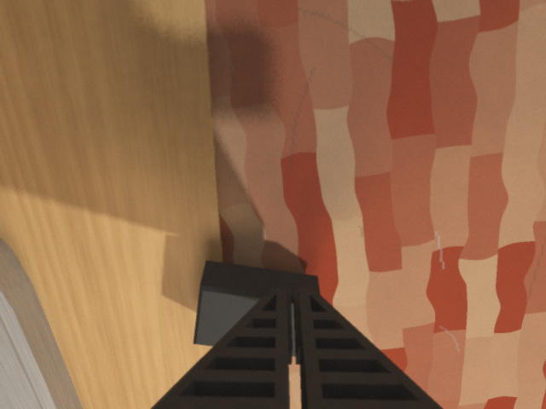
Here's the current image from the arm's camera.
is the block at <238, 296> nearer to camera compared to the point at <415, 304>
yes
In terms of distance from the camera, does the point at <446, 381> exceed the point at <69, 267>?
yes
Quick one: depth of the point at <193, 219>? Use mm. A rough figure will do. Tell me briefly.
It's 133 millimetres away.
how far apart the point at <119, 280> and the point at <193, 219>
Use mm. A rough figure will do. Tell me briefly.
Just about 34 millimetres.
